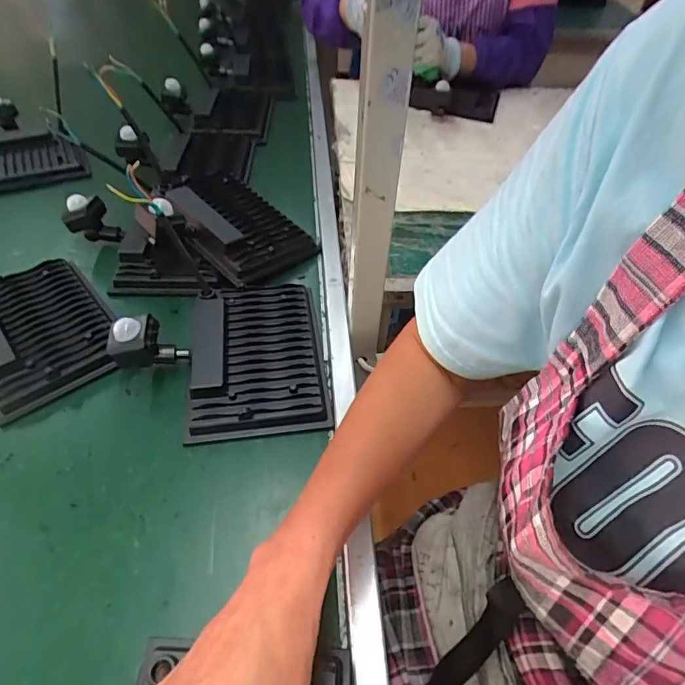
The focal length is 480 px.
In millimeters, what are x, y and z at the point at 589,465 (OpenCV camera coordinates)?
(114, 57, 218)

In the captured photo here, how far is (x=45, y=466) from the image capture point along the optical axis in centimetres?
39.2

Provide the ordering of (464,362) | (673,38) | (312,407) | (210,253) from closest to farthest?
1. (673,38)
2. (464,362)
3. (312,407)
4. (210,253)

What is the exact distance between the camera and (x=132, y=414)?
0.429 meters

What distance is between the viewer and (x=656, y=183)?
0.189 meters

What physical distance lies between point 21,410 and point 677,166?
49.4 cm

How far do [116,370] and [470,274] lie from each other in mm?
339

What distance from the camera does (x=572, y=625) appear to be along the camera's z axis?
0.718ft

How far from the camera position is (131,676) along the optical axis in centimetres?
29.6

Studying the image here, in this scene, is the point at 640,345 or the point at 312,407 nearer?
the point at 640,345

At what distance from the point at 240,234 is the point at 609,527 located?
45.2cm

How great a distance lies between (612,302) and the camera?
208mm

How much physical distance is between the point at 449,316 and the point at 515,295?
0.058m

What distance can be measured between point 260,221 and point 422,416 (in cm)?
34.6

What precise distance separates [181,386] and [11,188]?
17.92 inches

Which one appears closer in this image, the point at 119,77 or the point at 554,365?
the point at 554,365

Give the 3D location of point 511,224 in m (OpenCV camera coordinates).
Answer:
(0.096, -0.067, 0.270)

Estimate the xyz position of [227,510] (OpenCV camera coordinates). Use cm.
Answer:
(-9.0, 13.1, 37.2)

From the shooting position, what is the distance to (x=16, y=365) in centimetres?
42.6

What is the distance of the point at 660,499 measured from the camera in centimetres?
19.7

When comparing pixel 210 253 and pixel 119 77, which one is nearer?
pixel 210 253

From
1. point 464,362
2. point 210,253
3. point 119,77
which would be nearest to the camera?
point 464,362

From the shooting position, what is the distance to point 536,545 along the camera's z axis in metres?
0.205
